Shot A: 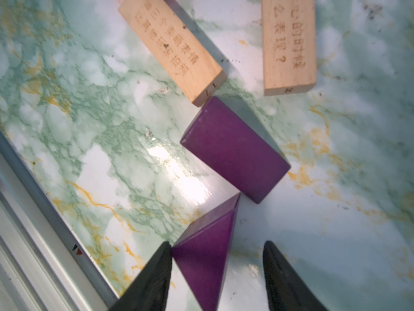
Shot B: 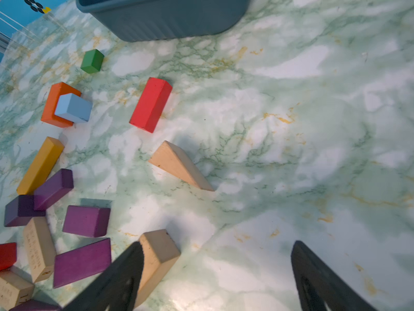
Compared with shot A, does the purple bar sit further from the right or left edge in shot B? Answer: right
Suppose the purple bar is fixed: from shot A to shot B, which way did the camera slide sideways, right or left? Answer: right
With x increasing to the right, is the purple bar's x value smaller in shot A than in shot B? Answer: no
